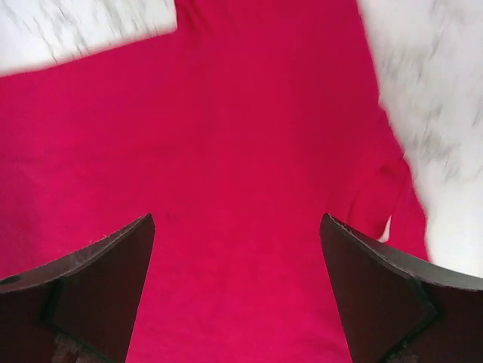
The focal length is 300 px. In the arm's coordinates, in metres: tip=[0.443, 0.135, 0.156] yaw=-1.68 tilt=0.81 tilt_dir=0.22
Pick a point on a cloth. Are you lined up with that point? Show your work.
Cloth: pixel (237, 126)
Where the gripper would land if lowered vertically: (284, 188)
Offset right in the picture ≈ -0.047 m
Offset up in the picture ≈ 0.058 m
Picture right, in the arm's axes = (cos(yaw), sin(yaw)) = (cos(-1.68), sin(-1.68)) = (-0.109, -0.994)
Picture up, in the arm's axes = (-sin(yaw), cos(yaw)) = (0.994, -0.109)
Move = offset right × picture right + offset up × picture up = -0.047 × (-0.109, -0.994) + 0.058 × (0.994, -0.109) = (0.063, 0.040) m
Goal = tip + move = (0.443, 0.135) + (0.063, 0.040) = (0.506, 0.175) m
Length of the move = √(0.063² + 0.040²) = 0.075 m
Lined up (within 0.02 m)? 0.075 ≥ 0.02, so no
